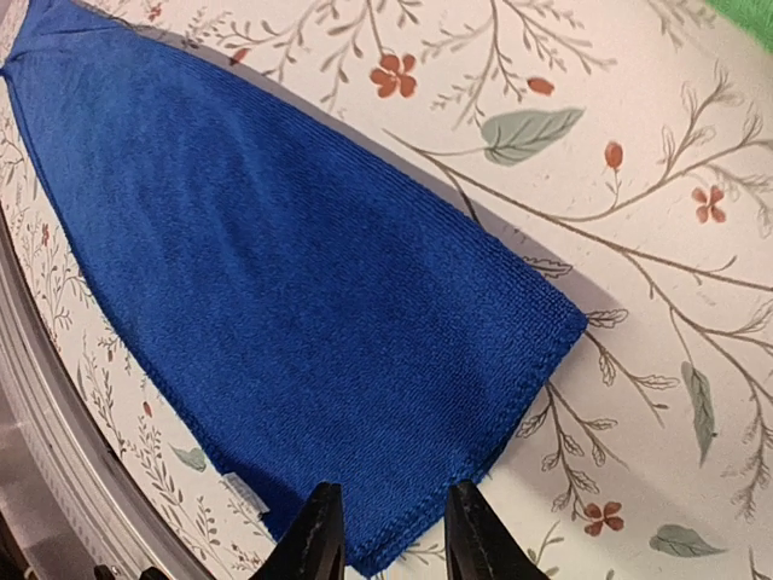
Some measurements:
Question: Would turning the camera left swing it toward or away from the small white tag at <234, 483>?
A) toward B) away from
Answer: A) toward

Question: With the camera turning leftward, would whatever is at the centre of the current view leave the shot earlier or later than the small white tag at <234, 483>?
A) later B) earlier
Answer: B) earlier

